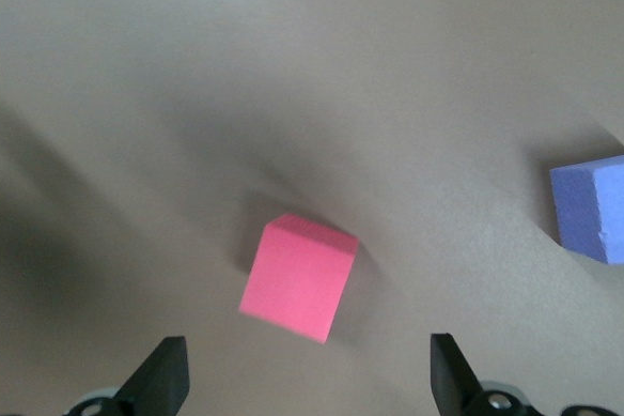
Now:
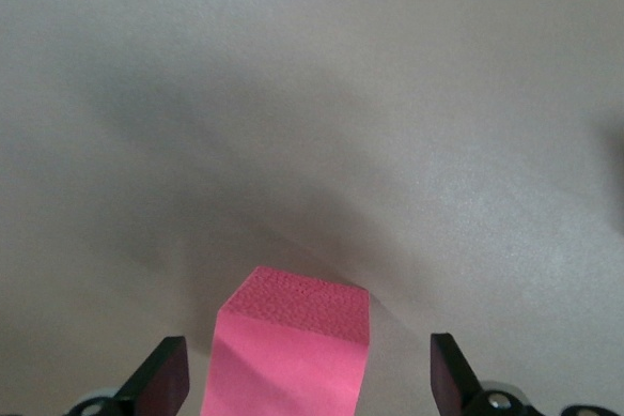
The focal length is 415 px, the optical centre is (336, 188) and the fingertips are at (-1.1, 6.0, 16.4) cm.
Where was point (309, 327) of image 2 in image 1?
[319, 242]
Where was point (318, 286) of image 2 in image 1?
[325, 229]
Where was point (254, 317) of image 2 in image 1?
[286, 231]
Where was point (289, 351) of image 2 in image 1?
[305, 253]
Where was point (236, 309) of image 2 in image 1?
[276, 226]
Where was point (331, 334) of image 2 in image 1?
[332, 247]
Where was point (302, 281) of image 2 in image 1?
[316, 225]
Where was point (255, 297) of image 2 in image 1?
[286, 225]
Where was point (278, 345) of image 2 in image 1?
[299, 250]
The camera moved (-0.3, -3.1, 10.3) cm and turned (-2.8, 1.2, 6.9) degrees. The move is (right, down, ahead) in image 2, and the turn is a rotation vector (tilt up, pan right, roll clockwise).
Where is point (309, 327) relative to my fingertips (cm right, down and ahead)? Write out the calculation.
Same point in image 1: (319, 242)
Lens distortion: small
Without the rotation = (319, 242) rotated by (2.8, -1.2, -6.9) degrees = (316, 224)
Shift in y = 224 - 327 = -103 px
Pixels from centre = 224 - 188 = 36 px
Depth = (focal length × move down - pixels from centre × move ahead) / shift = (415 × (-3.1) - 36 × 10.3) / (-103) = (-1286.5 - 370.8) / (-103) = -1657.3 / (-103) = 16.1 cm
Right of the camera = (x - centre x) × depth / focal length = (309 - 336) × 16.1 / 415 = -1.0 cm
Down from the camera = (y - centre y) × depth / focal length = (327 - 188) × 16.1 / 415 = 5.4 cm
From the fingertips = (right, down, depth) - fingertips = (-1.0, 5.4, 16.1) - (-1.1, 6.0, 16.4) = (0.1, -0.6, -0.3) cm
Would the fingertips close on that exact spot? yes
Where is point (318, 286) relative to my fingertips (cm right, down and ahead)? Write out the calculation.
Same point in image 1: (325, 229)
Lens distortion: small
Without the rotation = (325, 229) rotated by (2.8, -1.2, -6.9) degrees = (320, 210)
Shift in y = 210 - 286 = -76 px
Pixels from centre = 210 - 188 = 22 px
Depth = (focal length × move down - pixels from centre × move ahead) / shift = (415 × (-3.1) - 22 × 10.3) / (-76) = (-1286.5 - 226.6) / (-76) = -1513.1 / (-76) = 19.9 cm
Right of the camera = (x - centre x) × depth / focal length = (318 - 336) × 19.9 / 415 = -0.9 cm
Down from the camera = (y - centre y) × depth / focal length = (286 - 188) × 19.9 / 415 = 4.7 cm
From the fingertips = (right, down, depth) - fingertips = (-0.9, 4.7, 19.9) - (-1.1, 6.0, 16.4) = (0.2, -1.3, 3.5) cm
Would the fingertips close on that exact spot? no
